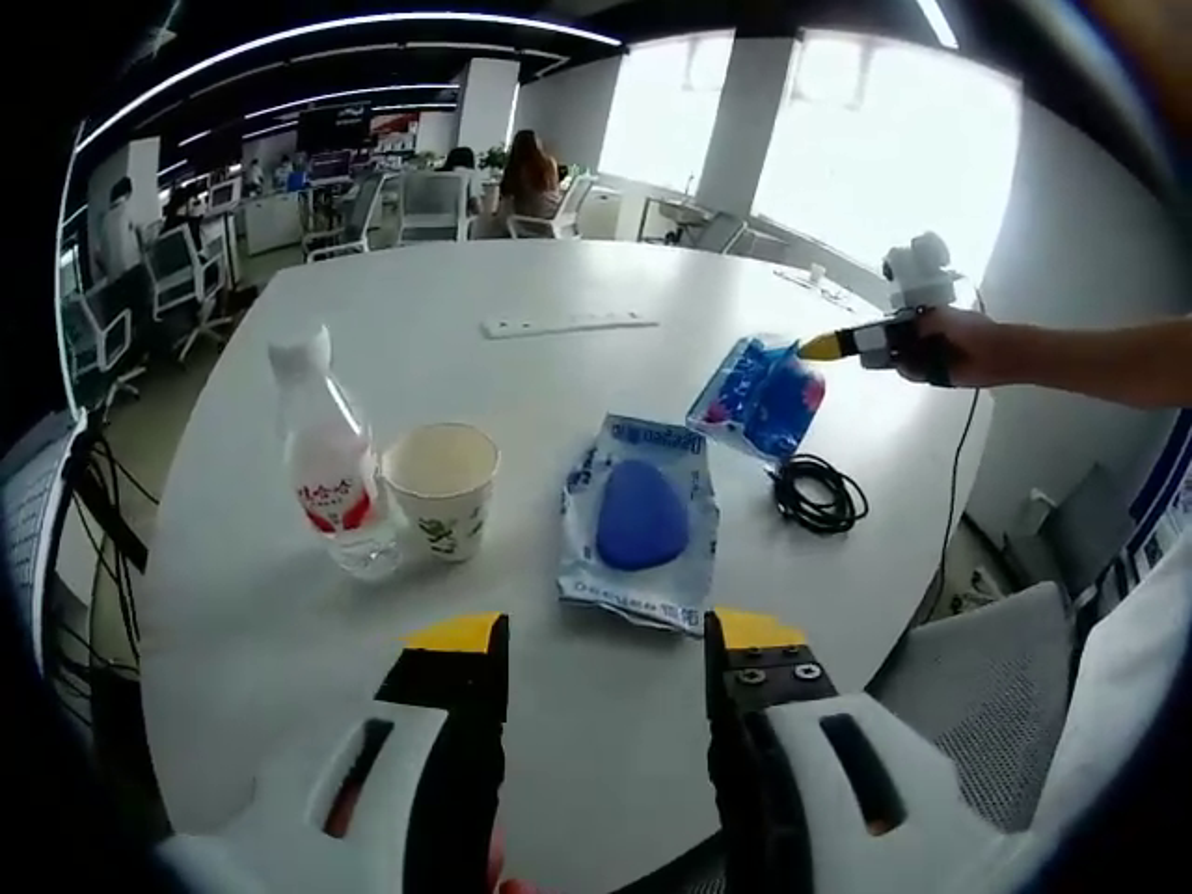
Q1. Compute the norm of the vector from the blue-and-white packet at (639, 522) to the round white table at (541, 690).
a: 14.8 centimeters
b: 7.0 centimeters
A1. a

Q2. Which is farther away in this picture, the white power strip or the blue-and-white packet?
a: the white power strip
b: the blue-and-white packet
A2. a

Q3. Am I right that the blue-and-white packet is wider than 9 centimeters?
a: No
b: Yes
A3. b

